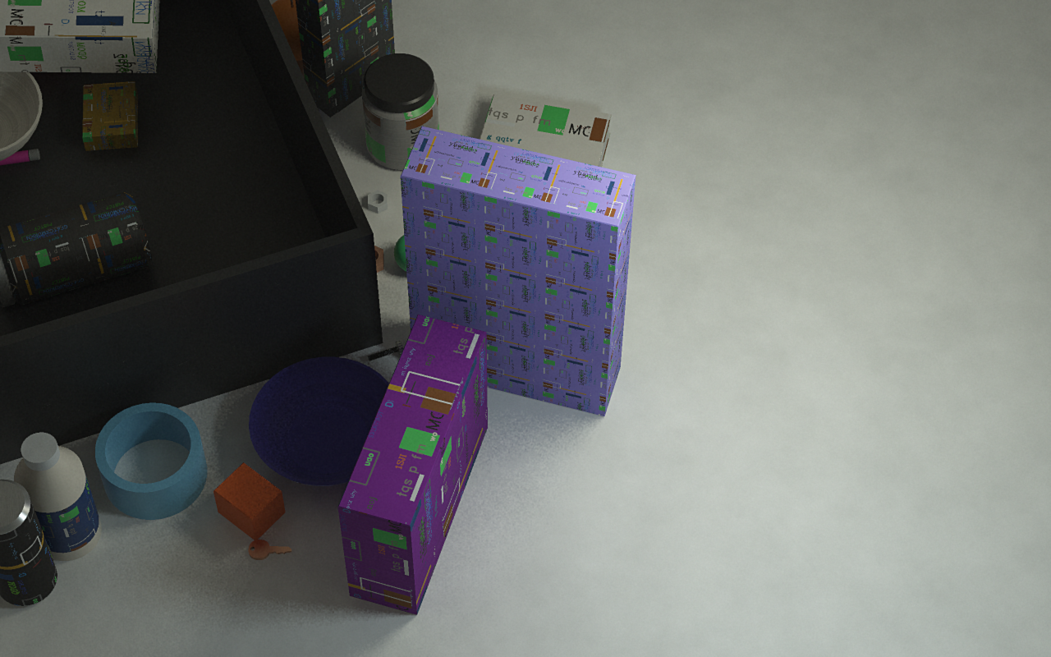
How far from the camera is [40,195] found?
2065mm

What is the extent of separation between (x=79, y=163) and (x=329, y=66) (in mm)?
272

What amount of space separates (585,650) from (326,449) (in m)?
0.307

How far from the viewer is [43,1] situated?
2.040m

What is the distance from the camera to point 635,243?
2039mm

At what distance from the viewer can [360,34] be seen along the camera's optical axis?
6.810ft

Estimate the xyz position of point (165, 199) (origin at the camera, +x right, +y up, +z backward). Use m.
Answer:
(-0.359, 0.128, -2.063)

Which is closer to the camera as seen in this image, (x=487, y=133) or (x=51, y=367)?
(x=51, y=367)

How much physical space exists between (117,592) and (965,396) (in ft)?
2.616

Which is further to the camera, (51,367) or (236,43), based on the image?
(236,43)

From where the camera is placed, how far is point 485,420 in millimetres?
1893

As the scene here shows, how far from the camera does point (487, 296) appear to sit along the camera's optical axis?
1.821m

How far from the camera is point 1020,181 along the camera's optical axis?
2088 millimetres

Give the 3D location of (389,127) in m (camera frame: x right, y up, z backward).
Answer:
(-0.133, 0.197, -2.032)

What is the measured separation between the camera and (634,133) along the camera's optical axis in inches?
83.50

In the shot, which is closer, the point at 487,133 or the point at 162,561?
the point at 162,561

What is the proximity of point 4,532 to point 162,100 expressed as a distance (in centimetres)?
59.9

